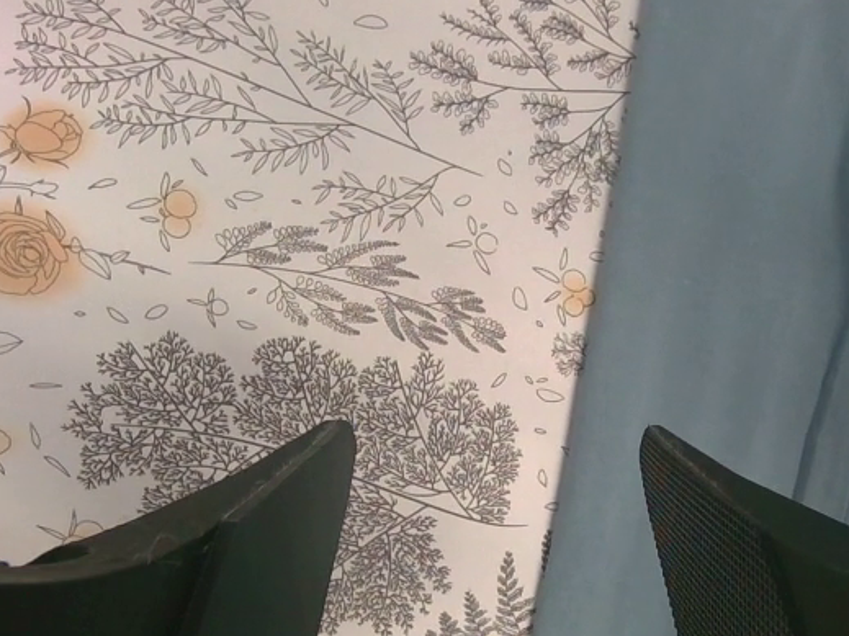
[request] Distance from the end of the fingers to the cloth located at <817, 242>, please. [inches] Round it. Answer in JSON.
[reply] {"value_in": 8}
